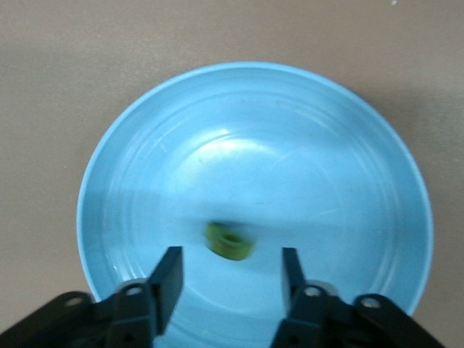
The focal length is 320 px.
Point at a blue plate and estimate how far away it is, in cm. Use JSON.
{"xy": [314, 160], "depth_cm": 18.9}
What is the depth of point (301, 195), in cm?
19.4
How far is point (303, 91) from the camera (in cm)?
17.0
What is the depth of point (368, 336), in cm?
9.9
